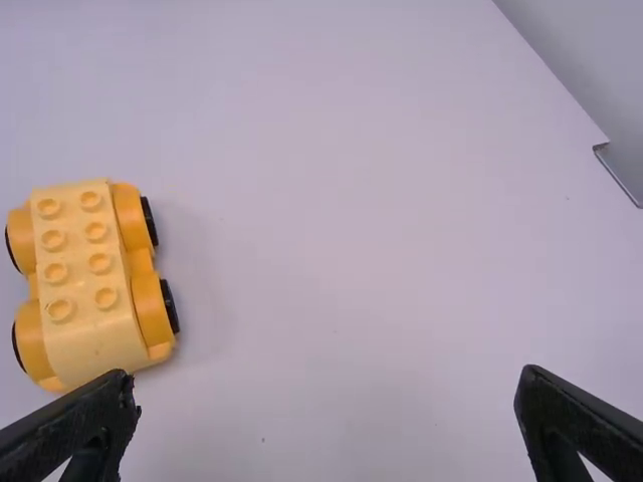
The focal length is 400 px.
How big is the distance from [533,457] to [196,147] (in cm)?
23.1

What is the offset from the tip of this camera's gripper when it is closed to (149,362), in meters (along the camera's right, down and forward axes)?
(-0.075, 0.015, 0.073)

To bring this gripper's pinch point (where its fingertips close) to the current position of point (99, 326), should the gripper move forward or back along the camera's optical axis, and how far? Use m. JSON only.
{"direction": "forward", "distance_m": 0.056}

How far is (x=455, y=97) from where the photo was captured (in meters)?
0.33

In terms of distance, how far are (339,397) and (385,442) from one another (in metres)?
0.03

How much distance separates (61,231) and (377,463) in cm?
17.4

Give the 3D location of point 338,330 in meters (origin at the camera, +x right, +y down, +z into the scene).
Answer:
(0.008, 0.046, 0.212)

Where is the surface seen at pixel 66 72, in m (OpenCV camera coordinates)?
(-0.165, -0.112, 0.252)

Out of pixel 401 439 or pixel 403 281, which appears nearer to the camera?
pixel 401 439

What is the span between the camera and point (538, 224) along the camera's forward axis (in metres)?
0.28

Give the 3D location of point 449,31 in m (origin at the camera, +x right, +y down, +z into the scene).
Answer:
(0.120, -0.202, 0.369)

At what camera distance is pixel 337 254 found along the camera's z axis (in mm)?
233

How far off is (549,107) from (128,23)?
0.35m

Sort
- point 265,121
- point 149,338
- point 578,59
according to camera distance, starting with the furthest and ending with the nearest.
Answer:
point 578,59, point 265,121, point 149,338

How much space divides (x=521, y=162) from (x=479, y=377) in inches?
7.05

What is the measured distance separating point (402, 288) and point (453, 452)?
0.290 feet

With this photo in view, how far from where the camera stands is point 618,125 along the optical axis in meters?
0.36

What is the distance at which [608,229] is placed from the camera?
11.56 inches

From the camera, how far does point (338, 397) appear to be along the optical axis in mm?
196

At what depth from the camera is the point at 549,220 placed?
0.931ft

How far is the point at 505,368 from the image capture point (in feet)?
0.73

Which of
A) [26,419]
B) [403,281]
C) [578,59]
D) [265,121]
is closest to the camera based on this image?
[26,419]

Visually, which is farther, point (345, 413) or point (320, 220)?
point (320, 220)

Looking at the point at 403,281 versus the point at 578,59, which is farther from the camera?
the point at 578,59

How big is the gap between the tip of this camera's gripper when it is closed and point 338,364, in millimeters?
112

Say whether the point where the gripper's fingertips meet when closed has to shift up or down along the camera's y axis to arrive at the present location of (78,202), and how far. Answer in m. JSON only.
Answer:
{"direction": "up", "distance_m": 0.053}

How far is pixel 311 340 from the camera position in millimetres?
206
